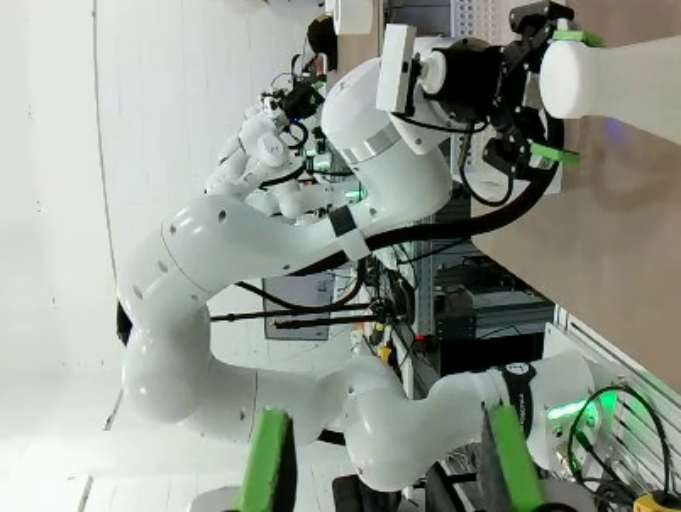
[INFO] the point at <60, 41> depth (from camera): 400 centimeters
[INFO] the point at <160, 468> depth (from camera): 341 centimeters
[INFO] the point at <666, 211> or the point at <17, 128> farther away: the point at <17, 128>
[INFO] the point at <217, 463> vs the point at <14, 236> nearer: the point at <217, 463>
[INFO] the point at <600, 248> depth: 63 centimeters
